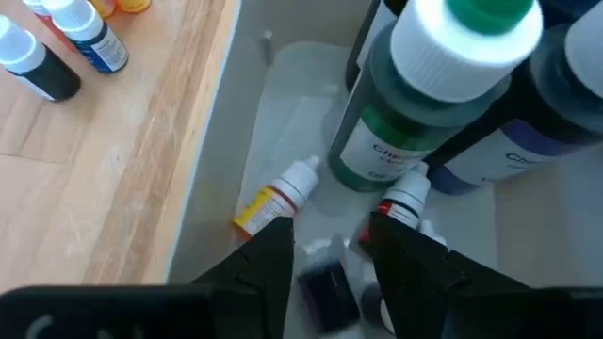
| lateral correction for the small white-capped bottle near column 281, row 198 | left |
| lateral correction for the white cap near column 453, row 60 | right |
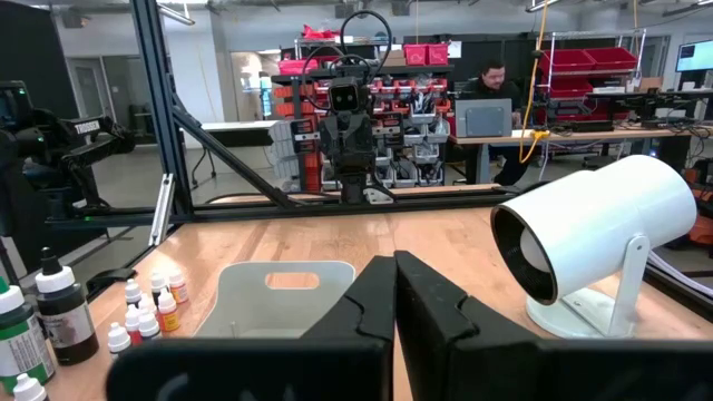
| lateral correction for the white cap near column 28, row 384 | left |
| lateral correction for the bottle near column 65, row 316 | left |
